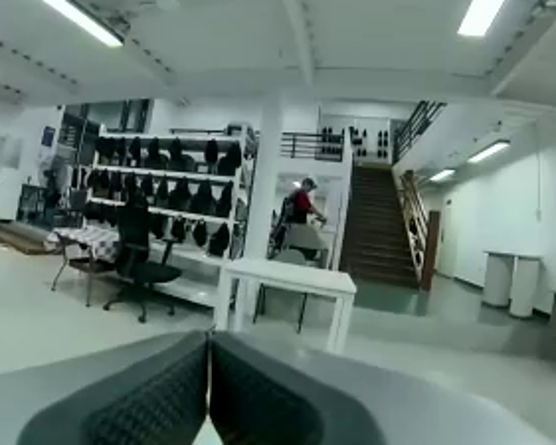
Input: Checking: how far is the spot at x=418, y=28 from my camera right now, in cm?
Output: about 233 cm
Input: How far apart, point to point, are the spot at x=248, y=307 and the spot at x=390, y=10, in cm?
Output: about 320 cm
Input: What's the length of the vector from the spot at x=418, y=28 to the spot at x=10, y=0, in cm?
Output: about 400 cm
